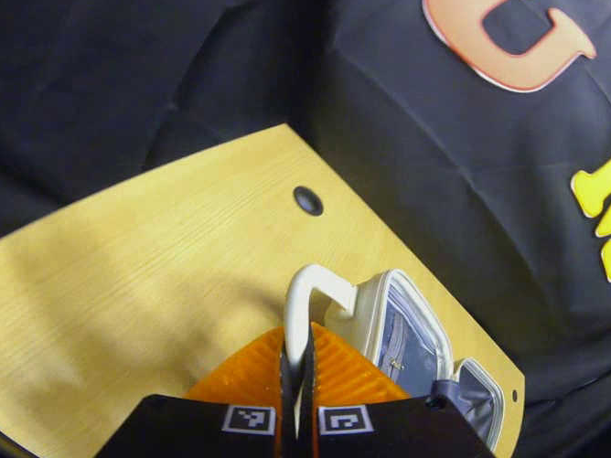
the spot at pixel (60,256) camera distance:
15.6cm
farther object (the spot at pixel (190,207) | the spot at pixel (259,44)):
The spot at pixel (259,44)
estimated depth of the spot at pixel (465,15):
26.8cm
the spot at pixel (170,67) range from camera:
36.5cm
farther from lens, the spot at pixel (135,284) or the spot at pixel (469,104):
The spot at pixel (469,104)
